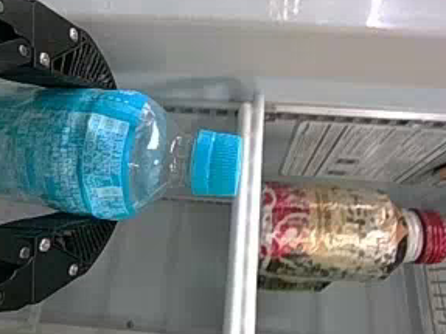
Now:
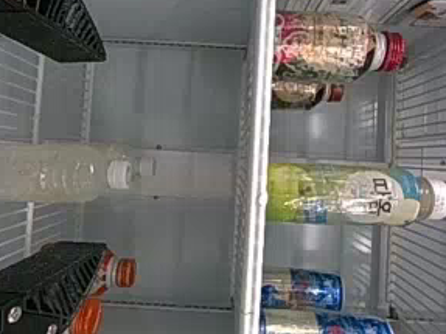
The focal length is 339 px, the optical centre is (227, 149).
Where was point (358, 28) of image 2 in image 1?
[380, 209]
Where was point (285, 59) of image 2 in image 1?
[278, 253]
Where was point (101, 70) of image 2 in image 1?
hidden
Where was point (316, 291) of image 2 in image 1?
out of view
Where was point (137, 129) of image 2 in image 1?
[104, 301]
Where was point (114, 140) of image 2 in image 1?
[73, 315]
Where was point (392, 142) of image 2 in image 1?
[433, 326]
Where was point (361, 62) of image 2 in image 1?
[391, 258]
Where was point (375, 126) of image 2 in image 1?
[405, 302]
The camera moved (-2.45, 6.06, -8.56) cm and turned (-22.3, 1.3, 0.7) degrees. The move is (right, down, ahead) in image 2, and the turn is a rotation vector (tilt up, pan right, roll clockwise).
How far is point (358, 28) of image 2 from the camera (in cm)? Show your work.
Match in image 1: (380, 209)
Lens distortion: small
With the camera's turn undone = (380, 209) rotated by (22.3, -1.3, -0.7) degrees = (372, 74)
Disparity in y = 74 - 28 = 46 px
Pixels from centre = 74 - 149 = -75 px
Depth = (focal length × move down - pixels from centre × move ahead) / disparity = (339 × 6.06 - (-75) × (-8.56)) / 46 = (2054.34 - 642) / 46 = 1412.34 / 46 = 30.7 cm
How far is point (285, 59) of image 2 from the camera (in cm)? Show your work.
Match in image 1: (278, 253)
Lens distortion: small
With the camera's turn undone = (278, 253) rotated by (22.3, -1.3, -0.7) degrees = (269, 117)
Disparity in y = 117 - 59 = 58 px
Pixels from centre = 117 - 149 = -32 px
Depth = (focal length × move down - pixels from centre × move ahead) / disparity = (339 × 6.06 - (-32) × (-8.56)) / 58 = (2054.34 - 273.92) / 58 = 1780.42 / 58 = 30.7 cm
